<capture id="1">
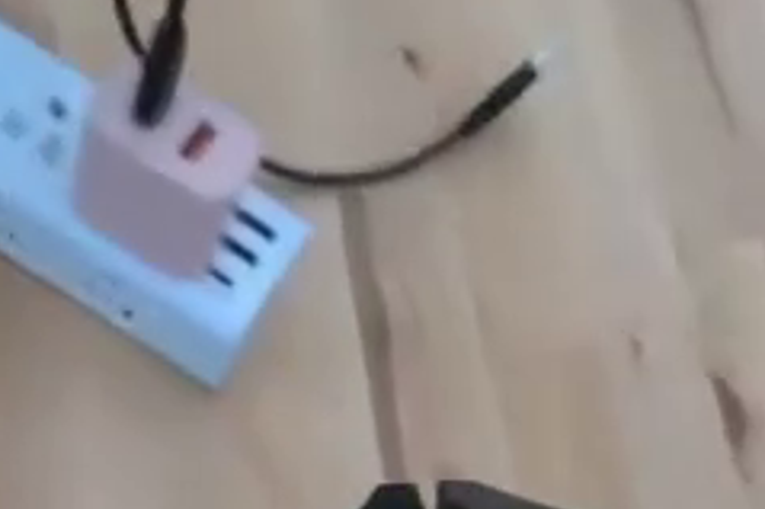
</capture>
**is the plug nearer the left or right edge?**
Left.

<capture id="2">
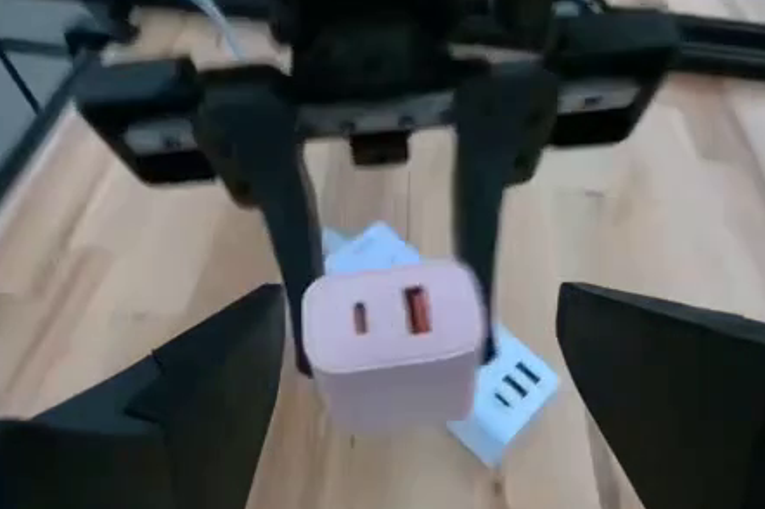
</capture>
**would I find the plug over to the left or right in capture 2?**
Right.

